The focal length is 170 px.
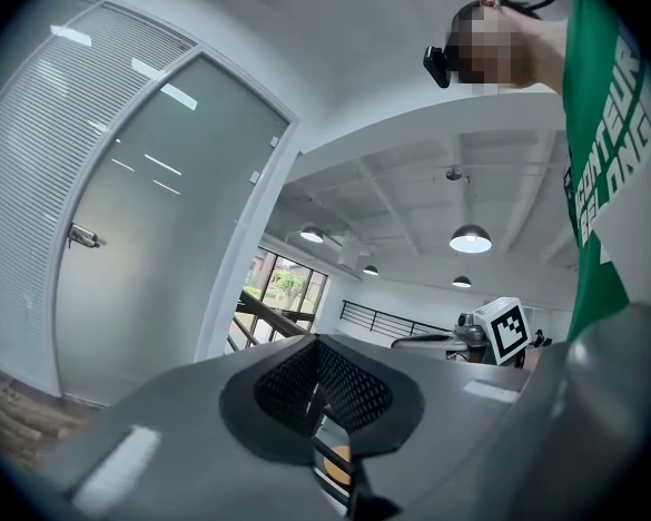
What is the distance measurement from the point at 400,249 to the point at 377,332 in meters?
3.07

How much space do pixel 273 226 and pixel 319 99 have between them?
3.21 m

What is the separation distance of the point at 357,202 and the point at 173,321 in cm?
373.8

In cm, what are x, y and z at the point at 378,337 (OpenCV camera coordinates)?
(188.3, 272.3, 551.6)

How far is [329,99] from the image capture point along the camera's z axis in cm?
124.9

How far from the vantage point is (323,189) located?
335.6cm

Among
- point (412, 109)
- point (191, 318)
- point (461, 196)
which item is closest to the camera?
point (412, 109)

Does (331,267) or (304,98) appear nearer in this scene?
(304,98)

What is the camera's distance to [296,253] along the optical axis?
464.8cm

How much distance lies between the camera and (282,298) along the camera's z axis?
5006 mm

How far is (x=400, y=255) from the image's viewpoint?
233.65 inches

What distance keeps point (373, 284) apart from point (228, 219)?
613.8 cm

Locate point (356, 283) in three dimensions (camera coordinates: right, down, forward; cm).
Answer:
(127.8, 94.0, 680.7)

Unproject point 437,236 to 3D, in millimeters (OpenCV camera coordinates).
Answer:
(3095, -629, 4130)

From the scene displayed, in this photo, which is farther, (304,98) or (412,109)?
(304,98)

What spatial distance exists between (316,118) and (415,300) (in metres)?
5.77

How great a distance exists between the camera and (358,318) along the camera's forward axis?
6.19m

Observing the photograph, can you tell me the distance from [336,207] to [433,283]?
393.7 centimetres

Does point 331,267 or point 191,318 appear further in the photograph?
point 331,267

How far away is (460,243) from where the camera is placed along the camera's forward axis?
1.68 m

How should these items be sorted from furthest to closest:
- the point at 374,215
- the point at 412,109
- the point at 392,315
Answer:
the point at 392,315, the point at 374,215, the point at 412,109

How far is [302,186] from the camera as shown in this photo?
3.54 meters

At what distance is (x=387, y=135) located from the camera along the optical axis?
78.8 centimetres
